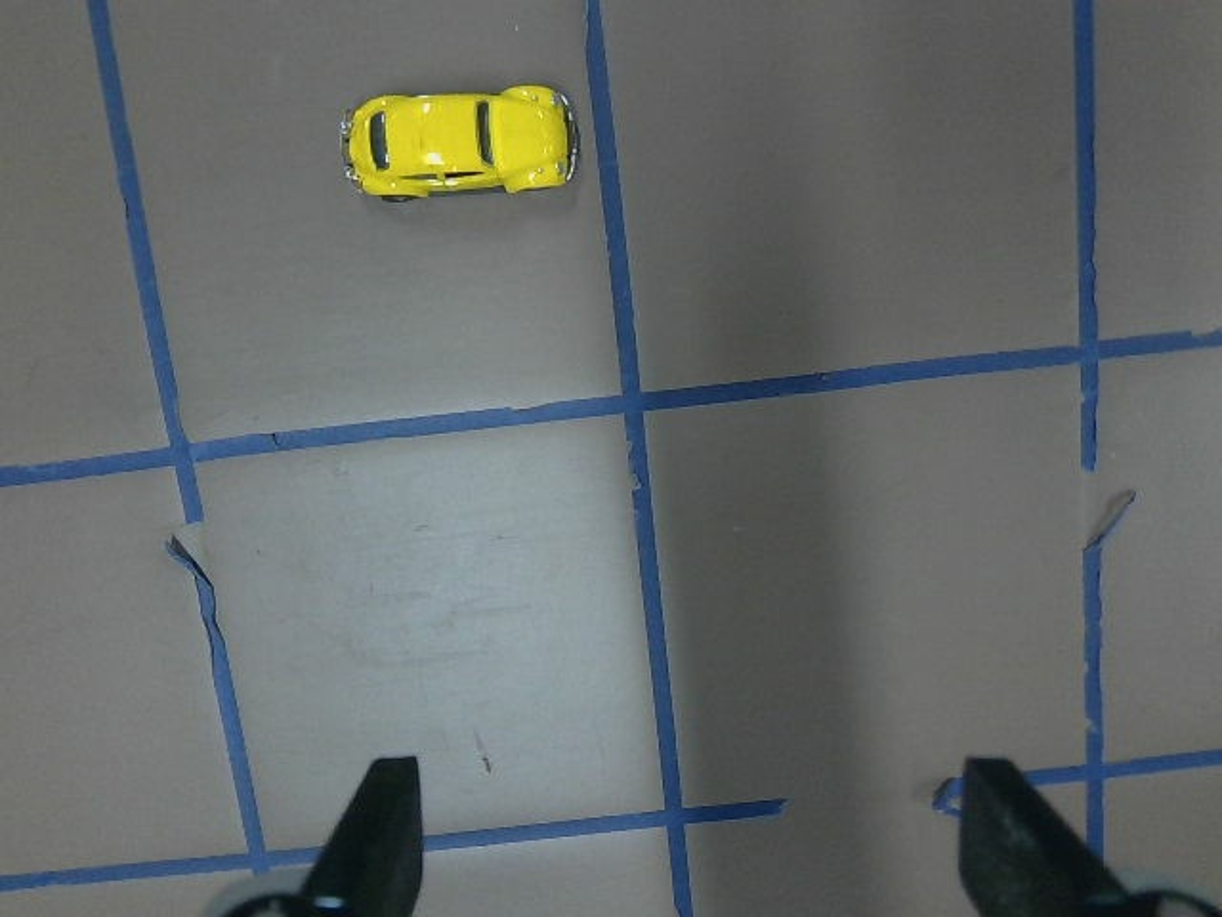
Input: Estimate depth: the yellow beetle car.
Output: 41.6 cm
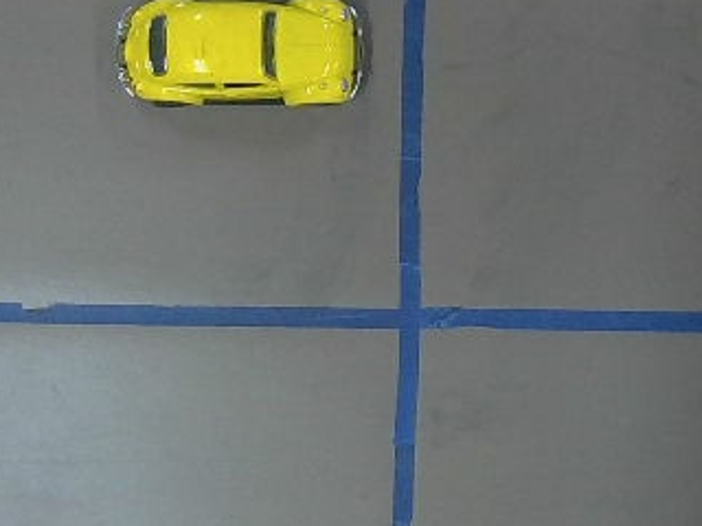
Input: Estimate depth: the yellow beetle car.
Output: 45.2 cm
